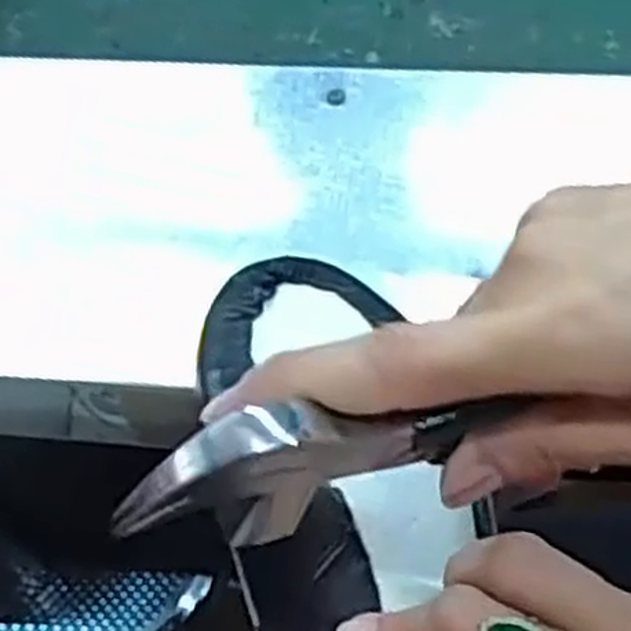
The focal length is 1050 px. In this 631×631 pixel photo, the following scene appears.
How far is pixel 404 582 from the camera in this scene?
1.050 ft

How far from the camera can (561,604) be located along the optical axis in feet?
0.865

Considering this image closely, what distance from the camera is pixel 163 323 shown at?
53.8 centimetres

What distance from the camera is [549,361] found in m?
0.233

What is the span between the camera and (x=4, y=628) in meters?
0.746

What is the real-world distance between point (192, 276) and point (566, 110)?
0.231 m

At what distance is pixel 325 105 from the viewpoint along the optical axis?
0.615 metres

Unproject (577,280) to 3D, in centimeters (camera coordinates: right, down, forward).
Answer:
(5.9, -0.8, 23.6)

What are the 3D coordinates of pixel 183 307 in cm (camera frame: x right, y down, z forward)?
(-6.8, -0.4, 54.1)

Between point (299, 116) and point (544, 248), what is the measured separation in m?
0.386

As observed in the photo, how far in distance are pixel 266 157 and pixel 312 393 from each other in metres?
0.382

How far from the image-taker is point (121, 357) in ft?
1.729

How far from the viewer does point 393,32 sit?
68.7 cm

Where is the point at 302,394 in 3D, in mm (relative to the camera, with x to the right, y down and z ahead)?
(-3, 18, 232)

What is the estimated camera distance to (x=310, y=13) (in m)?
0.706
